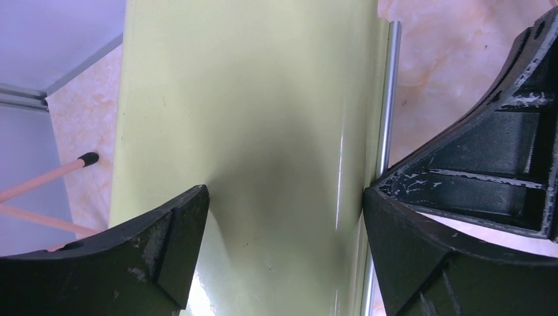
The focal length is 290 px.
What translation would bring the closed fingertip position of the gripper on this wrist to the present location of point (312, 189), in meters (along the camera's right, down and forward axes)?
(0.014, -0.004, -0.010)

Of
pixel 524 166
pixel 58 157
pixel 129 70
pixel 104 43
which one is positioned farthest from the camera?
pixel 58 157

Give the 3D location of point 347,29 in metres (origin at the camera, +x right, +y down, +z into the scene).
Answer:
(0.032, -0.064, 0.140)

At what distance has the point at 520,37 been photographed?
0.490ft

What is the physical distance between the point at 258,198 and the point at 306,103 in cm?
5.3

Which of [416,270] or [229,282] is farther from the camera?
[229,282]

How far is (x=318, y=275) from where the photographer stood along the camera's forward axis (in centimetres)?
14.1

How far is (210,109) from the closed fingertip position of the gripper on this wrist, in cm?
6.0

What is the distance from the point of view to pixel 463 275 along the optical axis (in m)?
0.06

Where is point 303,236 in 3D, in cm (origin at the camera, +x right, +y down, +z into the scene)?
(1.0, 3.9, 14.1)

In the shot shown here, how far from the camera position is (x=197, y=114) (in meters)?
0.15

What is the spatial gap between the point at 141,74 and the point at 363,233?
15.4 cm

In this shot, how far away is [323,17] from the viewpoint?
143mm

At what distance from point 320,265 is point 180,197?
0.07 metres

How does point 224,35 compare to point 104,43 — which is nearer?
point 224,35

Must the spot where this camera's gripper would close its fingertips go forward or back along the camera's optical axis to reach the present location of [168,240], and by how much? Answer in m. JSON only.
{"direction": "back", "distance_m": 0.050}

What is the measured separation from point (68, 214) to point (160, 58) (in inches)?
18.72

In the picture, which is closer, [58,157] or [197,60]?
[197,60]

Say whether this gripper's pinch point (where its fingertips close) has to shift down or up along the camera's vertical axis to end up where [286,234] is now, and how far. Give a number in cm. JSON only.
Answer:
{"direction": "down", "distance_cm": 1.9}

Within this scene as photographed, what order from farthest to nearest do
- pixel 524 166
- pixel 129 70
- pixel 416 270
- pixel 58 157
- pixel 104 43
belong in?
pixel 58 157 > pixel 104 43 > pixel 129 70 > pixel 524 166 > pixel 416 270

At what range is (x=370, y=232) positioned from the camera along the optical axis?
0.438ft

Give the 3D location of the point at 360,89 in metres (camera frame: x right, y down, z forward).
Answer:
(0.038, -0.034, 0.140)

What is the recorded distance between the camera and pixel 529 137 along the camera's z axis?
13.2 cm

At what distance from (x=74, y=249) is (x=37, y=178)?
417 mm

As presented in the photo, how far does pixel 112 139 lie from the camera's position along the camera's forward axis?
45.1 centimetres

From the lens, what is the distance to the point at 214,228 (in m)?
0.15

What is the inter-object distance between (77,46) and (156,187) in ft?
1.49
